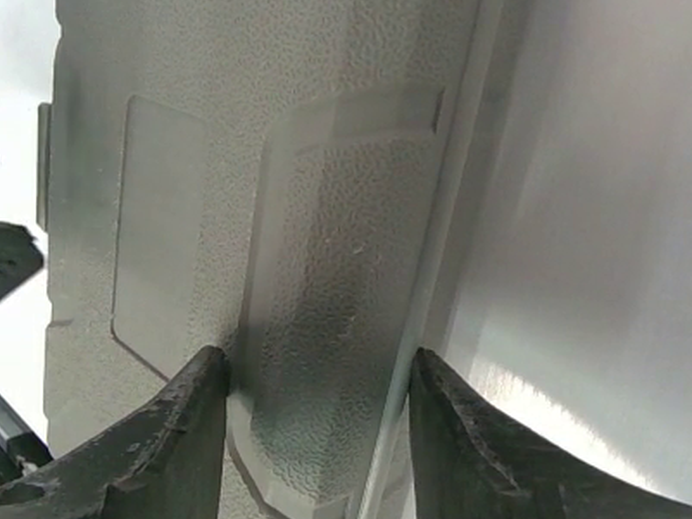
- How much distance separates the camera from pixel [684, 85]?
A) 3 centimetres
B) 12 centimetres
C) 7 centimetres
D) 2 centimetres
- B
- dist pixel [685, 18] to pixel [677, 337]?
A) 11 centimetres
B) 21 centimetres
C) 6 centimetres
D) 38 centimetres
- C
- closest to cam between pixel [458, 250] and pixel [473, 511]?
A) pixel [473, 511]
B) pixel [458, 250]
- A
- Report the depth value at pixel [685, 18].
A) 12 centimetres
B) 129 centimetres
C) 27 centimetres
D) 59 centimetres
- A
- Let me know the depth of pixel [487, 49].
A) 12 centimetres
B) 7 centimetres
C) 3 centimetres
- A
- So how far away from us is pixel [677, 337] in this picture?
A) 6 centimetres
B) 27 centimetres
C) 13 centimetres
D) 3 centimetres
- C
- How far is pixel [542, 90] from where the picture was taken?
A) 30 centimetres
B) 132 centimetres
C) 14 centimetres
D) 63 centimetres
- C
